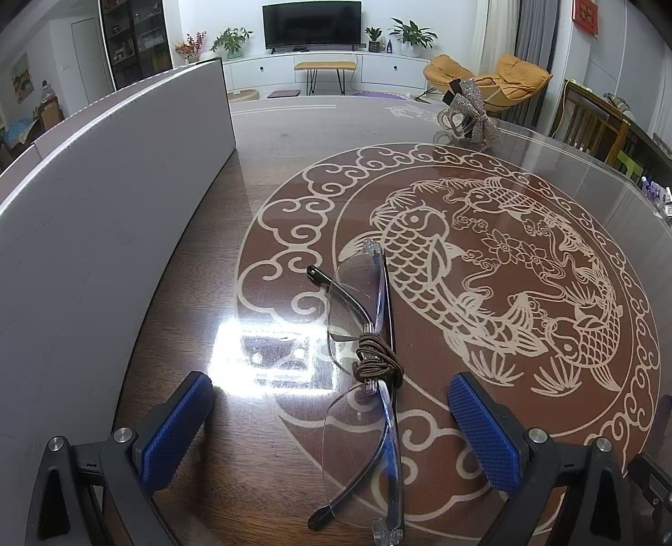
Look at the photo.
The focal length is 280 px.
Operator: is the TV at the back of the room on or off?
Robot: Looks off, screen is dark
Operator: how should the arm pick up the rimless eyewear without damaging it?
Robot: Grip it gently around the middle where the cord is wrapped, and avoid squeezing the lenses.
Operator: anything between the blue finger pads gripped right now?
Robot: No, the fingers are open and not gripping anything.
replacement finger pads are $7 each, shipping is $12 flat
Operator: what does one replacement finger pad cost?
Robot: One replacement finger pad costs $7.
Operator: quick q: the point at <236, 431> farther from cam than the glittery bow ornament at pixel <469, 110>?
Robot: no
